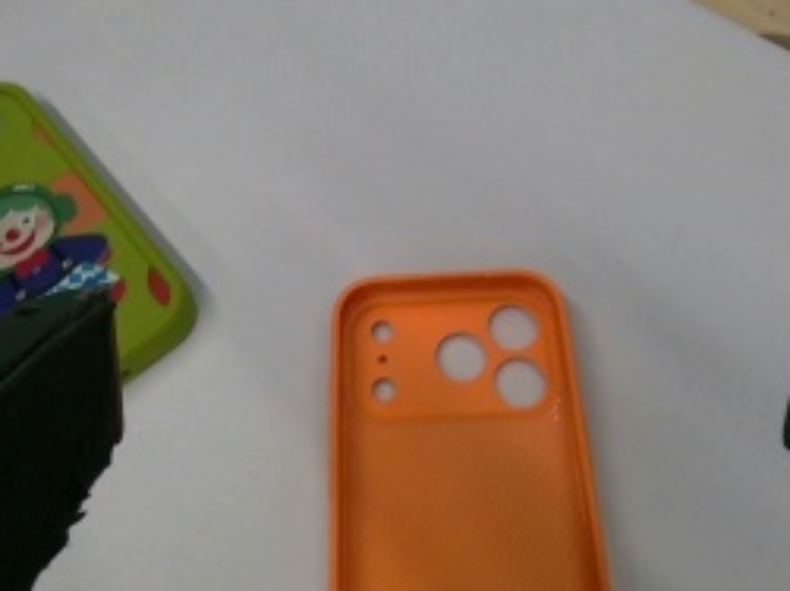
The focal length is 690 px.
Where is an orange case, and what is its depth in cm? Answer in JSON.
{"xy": [467, 473], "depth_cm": 20.5}
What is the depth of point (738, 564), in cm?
18.7
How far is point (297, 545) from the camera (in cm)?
19.9
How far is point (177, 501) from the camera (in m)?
0.208
